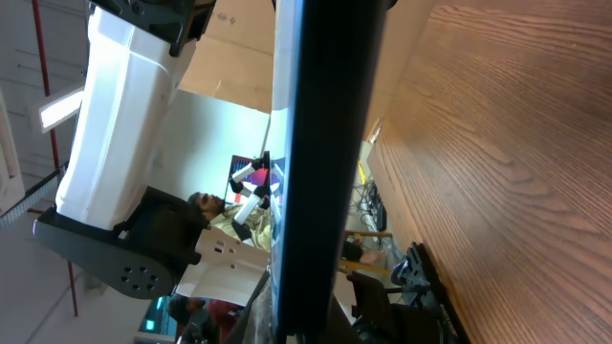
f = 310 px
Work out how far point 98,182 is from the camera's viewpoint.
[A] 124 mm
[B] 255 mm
B
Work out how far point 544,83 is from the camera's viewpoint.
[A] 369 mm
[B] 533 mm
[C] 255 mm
A
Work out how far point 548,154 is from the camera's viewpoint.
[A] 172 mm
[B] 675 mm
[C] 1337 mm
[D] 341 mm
D
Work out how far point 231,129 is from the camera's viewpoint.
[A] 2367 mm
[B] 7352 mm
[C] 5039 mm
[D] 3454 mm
D
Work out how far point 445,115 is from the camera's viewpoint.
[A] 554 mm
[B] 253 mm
A
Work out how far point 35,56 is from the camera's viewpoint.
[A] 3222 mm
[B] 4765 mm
A
